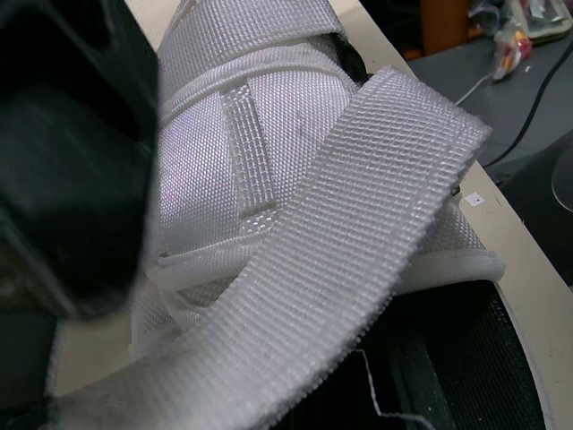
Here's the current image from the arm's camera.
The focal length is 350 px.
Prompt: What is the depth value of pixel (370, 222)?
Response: 5.2 cm.

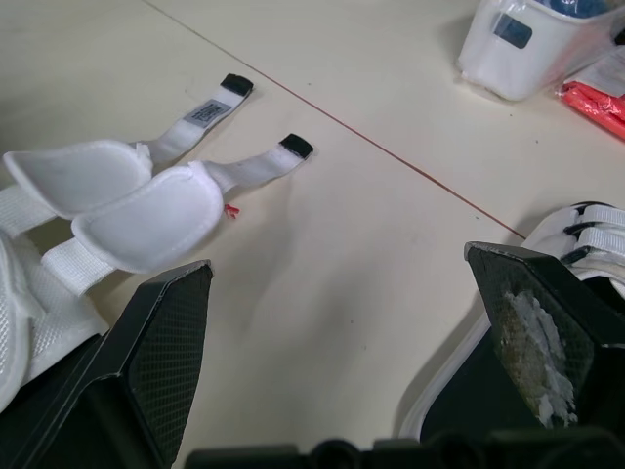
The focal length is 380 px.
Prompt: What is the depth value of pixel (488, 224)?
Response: 27.6 cm.

